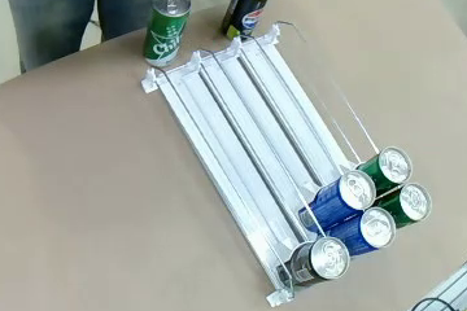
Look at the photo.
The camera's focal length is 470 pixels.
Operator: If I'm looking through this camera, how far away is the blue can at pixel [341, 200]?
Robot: Close to 568 mm.
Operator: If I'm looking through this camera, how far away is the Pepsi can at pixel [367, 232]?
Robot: Close to 566 mm.
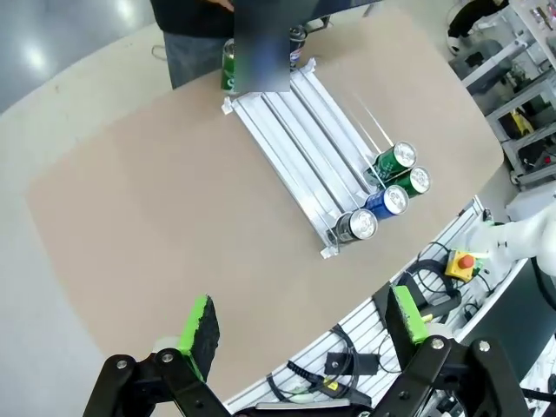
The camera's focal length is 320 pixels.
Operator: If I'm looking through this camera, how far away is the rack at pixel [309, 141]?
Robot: Close to 660 mm.
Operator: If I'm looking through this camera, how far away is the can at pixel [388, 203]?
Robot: Close to 521 mm.
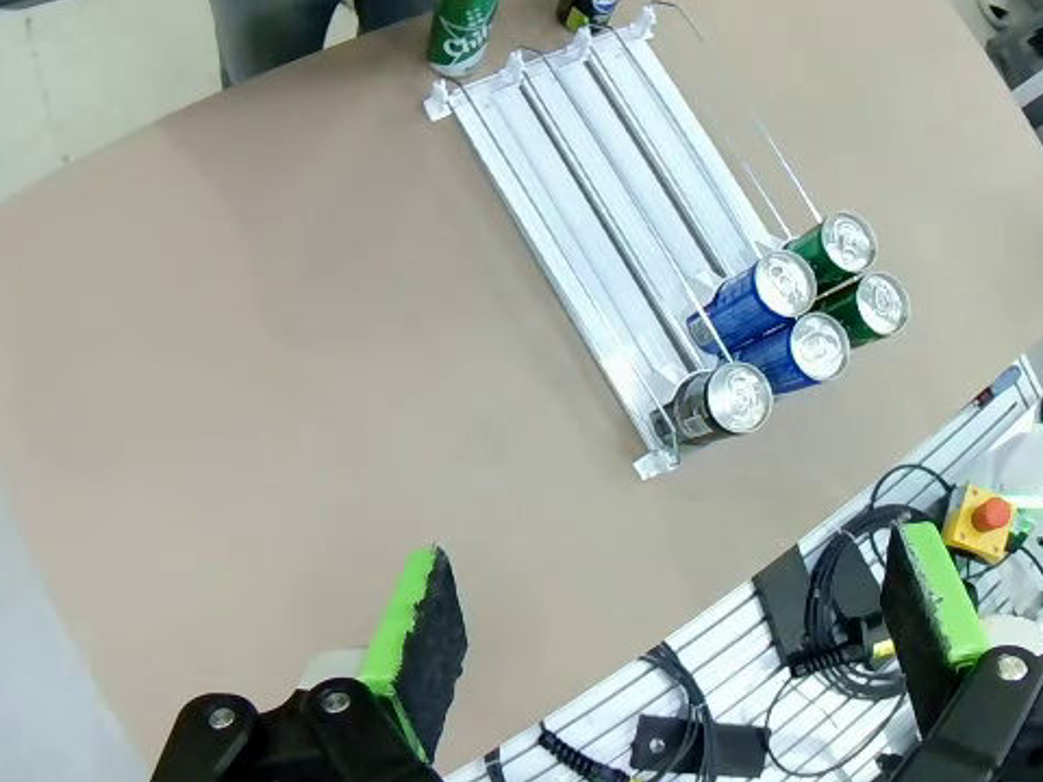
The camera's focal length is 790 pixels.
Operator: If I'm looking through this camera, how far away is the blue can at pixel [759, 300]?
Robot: Close to 569 mm.
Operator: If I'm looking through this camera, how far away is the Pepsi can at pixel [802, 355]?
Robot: Close to 566 mm.
